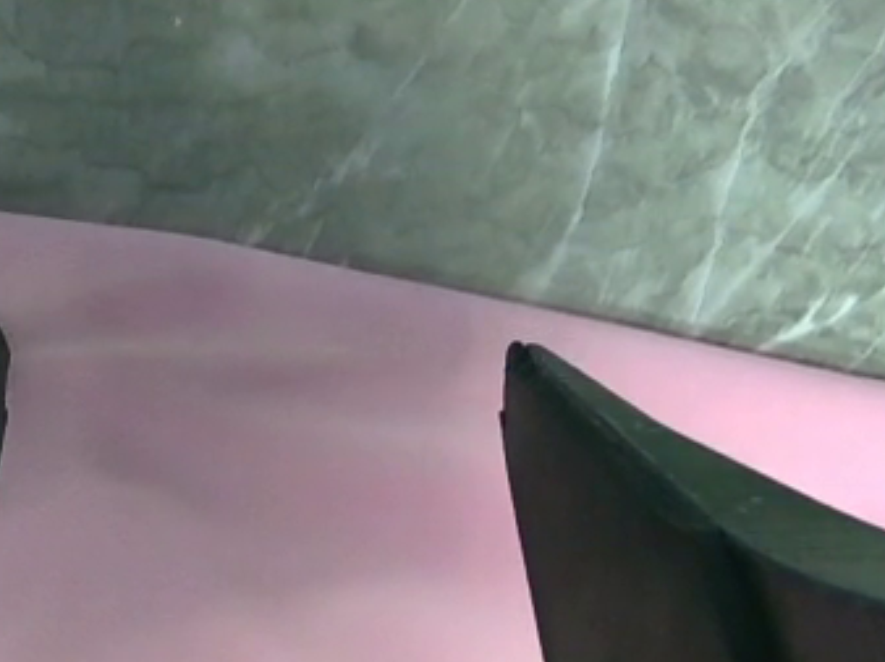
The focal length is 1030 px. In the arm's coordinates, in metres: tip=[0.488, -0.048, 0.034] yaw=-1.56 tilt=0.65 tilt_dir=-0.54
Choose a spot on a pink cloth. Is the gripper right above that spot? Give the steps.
Pink cloth: at (247, 637)
Going straight down, the gripper lands at: (214, 313)
Gap right in the picture ≈ 0.005 m
Gap up in the picture ≈ -0.069 m
Picture right, in the arm's axes = (cos(yaw), sin(yaw)) = (cos(-1.56), sin(-1.56)) = (0.011, -1.000)
Picture up, in the arm's axes = (-sin(yaw), cos(yaw)) = (1.000, 0.011)
Move = gap right × picture right + gap up × picture up = 0.005 × (0.011, -1.000) + (-0.069) × (1.000, 0.011) = (-0.069, -0.006) m
Goal = tip + move = (0.488, -0.048) + (-0.069, -0.006) = (0.419, -0.054) m
Length of the move = √((-0.069)² + (-0.006)²) = 0.069 m
Lined up (within 0.02 m)? 0.069 ≥ 0.02, so no
